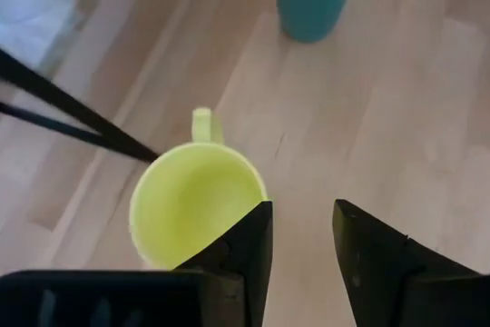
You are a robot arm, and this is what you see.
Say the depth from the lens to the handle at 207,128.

It's about 20.6 centimeters away.

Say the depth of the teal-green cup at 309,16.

It's about 26.5 centimeters away.

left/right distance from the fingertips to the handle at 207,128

5.5 centimeters left.

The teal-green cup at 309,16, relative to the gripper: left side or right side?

It's right for the teal-green cup at 309,16.

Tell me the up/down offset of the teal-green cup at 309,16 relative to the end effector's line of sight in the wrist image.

Just 9.3 centimeters up.

